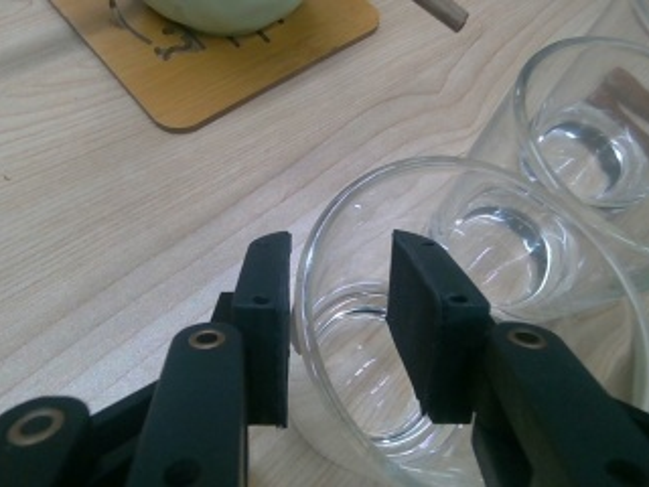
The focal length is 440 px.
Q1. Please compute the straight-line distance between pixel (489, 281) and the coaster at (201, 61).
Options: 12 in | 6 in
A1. 6 in

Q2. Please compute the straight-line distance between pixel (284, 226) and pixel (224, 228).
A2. 1 in.

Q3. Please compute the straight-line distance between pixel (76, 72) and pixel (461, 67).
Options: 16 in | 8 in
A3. 8 in

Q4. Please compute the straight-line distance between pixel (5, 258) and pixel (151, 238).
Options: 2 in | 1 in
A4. 2 in

